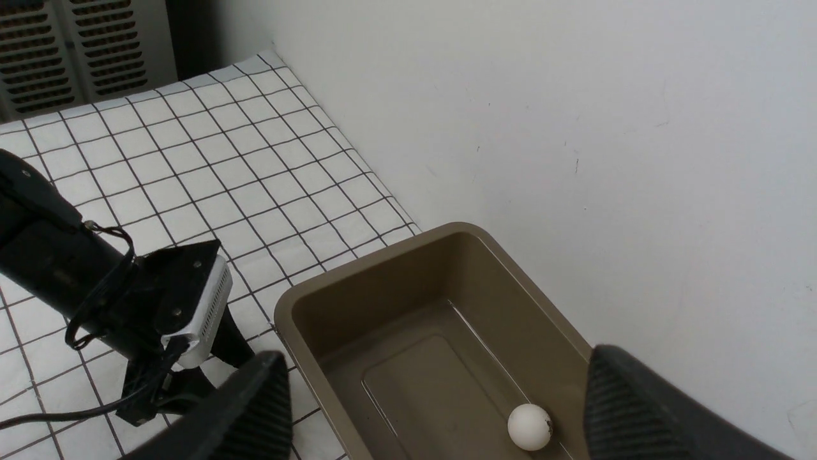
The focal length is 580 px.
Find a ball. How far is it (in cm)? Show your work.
Pixel: (528, 420)
Edges: (507, 427), (552, 427)
Span in the image = 552 - 507 = 45 px
Physical span ≈ 4.0 cm
Distance = focal length × physical span / span in the image = 580 × 4.0 / 45 = 51.6 cm
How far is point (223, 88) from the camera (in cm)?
80.5
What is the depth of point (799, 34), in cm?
30.4
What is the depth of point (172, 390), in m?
0.439
